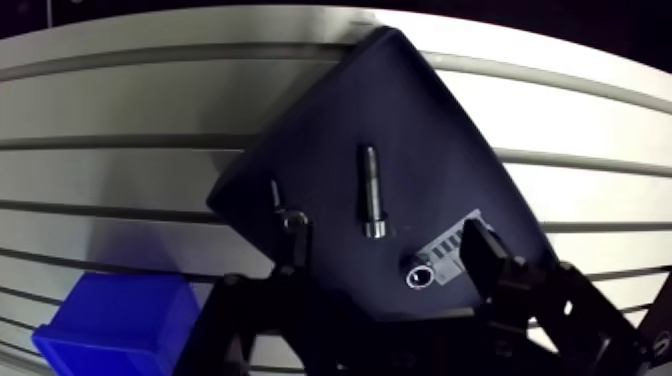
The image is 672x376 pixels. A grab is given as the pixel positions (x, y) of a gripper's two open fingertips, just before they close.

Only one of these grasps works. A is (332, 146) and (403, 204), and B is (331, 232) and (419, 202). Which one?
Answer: B

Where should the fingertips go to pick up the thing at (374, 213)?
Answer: [[331, 224], [414, 191]]

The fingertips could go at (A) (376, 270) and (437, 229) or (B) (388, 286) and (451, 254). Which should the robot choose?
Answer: B

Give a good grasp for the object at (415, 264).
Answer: [[387, 277], [446, 257]]

